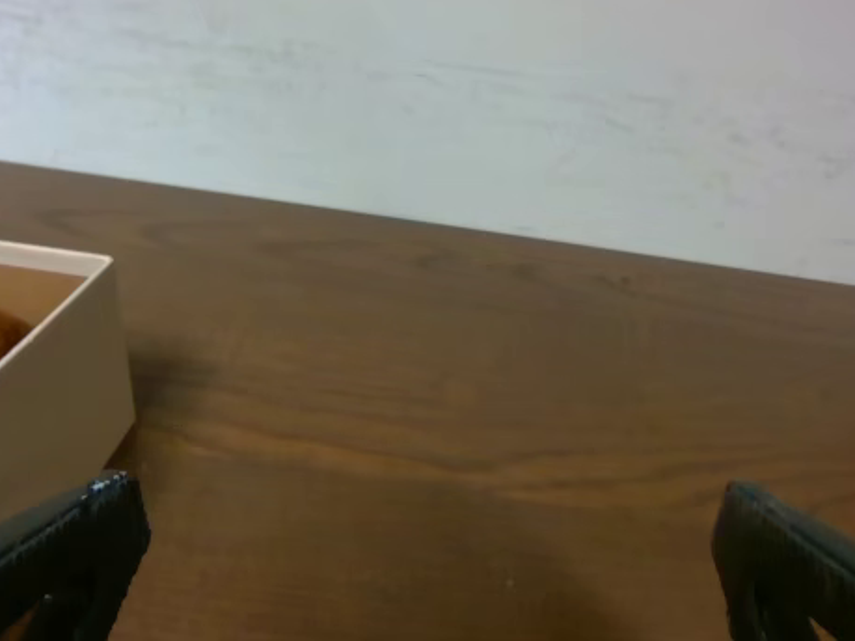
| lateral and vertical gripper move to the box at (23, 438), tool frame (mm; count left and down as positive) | 149, 68 |
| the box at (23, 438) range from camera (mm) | 224 |
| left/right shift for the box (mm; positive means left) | 149 |
